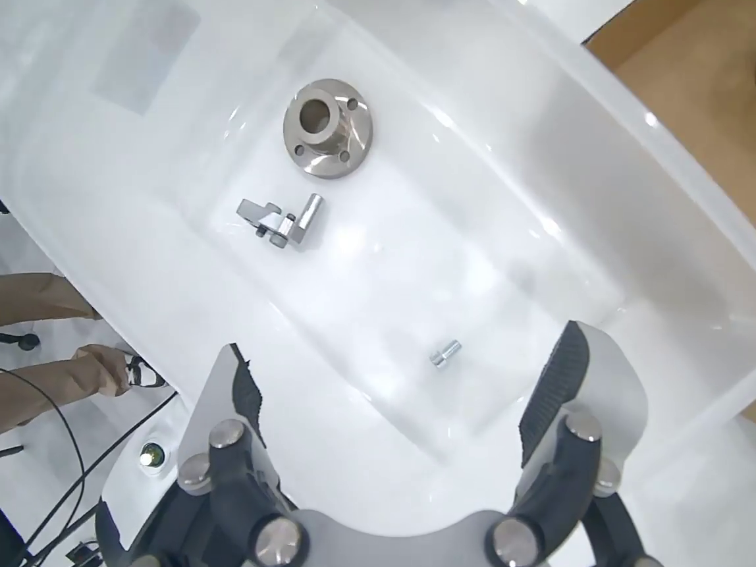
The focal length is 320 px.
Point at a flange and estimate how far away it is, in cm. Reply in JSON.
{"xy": [328, 129], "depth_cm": 18.7}
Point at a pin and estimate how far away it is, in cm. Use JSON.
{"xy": [444, 353], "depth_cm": 21.8}
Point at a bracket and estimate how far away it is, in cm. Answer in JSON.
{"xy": [280, 218], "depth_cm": 20.0}
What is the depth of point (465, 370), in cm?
22.1
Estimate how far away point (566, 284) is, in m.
0.200
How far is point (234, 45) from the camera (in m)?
0.182
